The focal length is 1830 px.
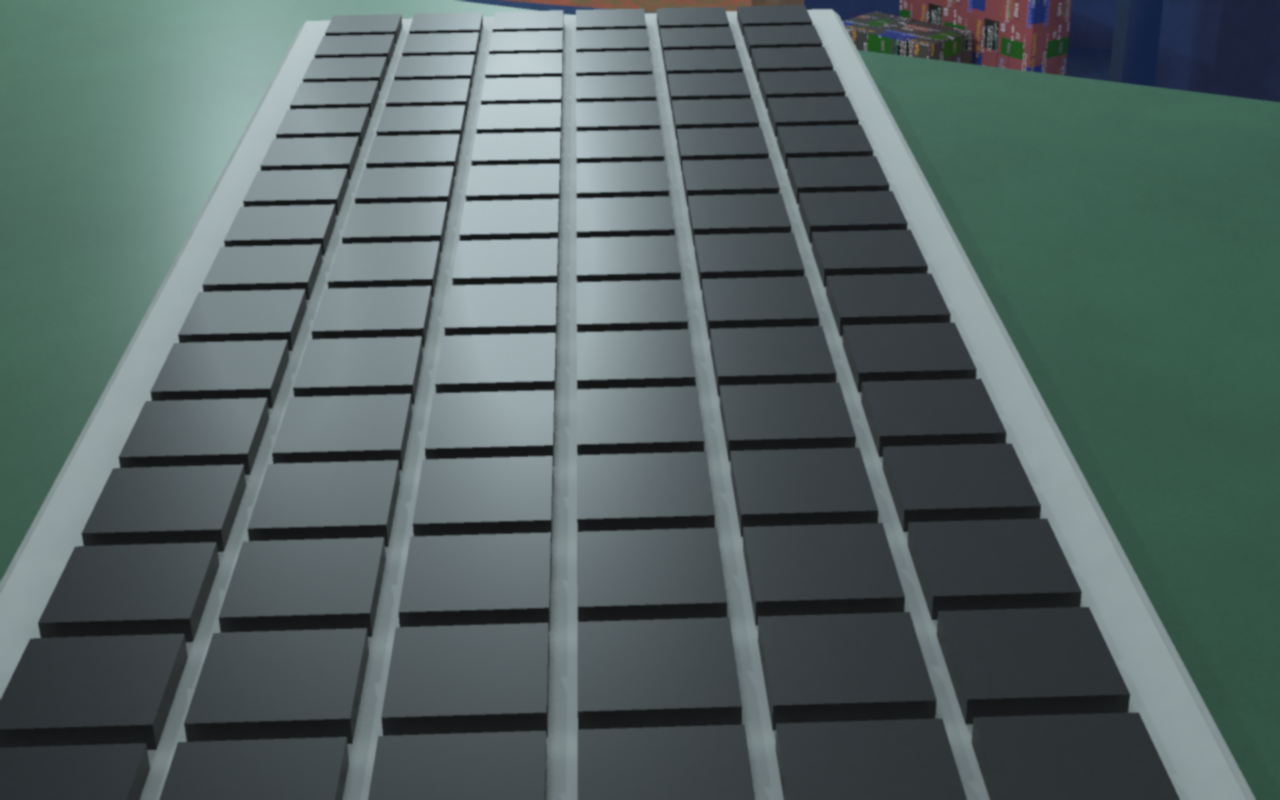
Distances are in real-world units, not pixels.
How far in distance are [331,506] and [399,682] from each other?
0.126 feet

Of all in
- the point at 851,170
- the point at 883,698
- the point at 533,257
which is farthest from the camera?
the point at 851,170

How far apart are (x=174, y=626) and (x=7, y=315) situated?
13.8 centimetres

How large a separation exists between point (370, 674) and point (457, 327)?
83mm

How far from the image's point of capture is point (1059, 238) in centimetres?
33.9

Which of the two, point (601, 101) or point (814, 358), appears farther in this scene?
point (601, 101)

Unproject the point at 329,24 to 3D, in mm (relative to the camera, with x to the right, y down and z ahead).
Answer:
(-72, -87, 423)

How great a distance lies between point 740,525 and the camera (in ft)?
0.702

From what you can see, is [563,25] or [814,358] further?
[563,25]

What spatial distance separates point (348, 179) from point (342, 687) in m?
0.167

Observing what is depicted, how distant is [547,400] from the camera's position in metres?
0.241

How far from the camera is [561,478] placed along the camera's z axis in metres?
0.228

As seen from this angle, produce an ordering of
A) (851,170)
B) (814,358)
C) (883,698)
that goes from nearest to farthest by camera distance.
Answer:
(883,698)
(814,358)
(851,170)

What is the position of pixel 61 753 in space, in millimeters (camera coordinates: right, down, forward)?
(-55, 33, 173)

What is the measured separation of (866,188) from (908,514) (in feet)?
0.376

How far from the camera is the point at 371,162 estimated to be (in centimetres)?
33.1

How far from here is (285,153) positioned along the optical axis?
13.27 inches

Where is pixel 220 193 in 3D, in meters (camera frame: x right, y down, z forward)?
(-0.075, -0.037, 0.326)

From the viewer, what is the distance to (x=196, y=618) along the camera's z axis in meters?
0.197

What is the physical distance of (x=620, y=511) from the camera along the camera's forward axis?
0.214 m

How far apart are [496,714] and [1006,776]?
4.9 cm

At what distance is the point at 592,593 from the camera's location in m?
0.197

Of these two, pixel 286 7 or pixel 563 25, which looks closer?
pixel 563 25
